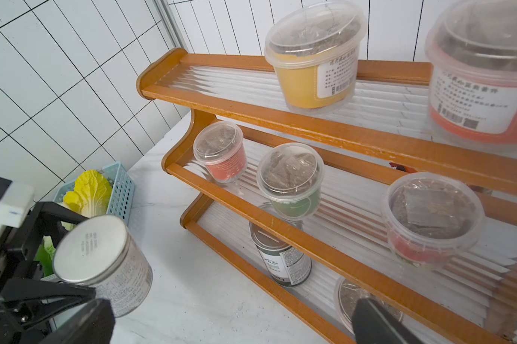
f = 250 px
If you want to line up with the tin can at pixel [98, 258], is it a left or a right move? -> left
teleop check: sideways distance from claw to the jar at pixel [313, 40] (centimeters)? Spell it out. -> right: six centimetres
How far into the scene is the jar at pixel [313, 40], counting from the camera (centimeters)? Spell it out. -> eighteen centimetres
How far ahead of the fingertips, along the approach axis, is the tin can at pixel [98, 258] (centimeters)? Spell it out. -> fourteen centimetres
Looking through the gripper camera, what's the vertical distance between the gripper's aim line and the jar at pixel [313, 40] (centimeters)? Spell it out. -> up: eight centimetres
